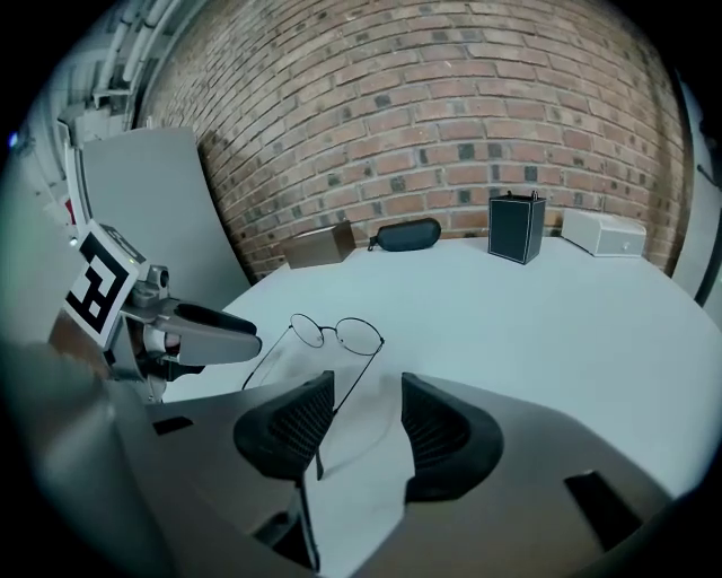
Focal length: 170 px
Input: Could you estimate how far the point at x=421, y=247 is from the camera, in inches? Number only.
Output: 16.1
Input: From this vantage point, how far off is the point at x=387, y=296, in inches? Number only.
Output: 11.2
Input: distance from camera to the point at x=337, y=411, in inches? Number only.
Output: 5.7
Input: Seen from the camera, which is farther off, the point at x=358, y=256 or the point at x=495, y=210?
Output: point at x=358, y=256
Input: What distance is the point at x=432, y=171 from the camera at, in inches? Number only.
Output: 14.9
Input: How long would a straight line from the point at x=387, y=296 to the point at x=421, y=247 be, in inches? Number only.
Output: 7.8
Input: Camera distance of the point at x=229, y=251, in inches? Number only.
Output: 25.7
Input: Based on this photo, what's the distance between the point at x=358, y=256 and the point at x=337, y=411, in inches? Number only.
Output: 15.5
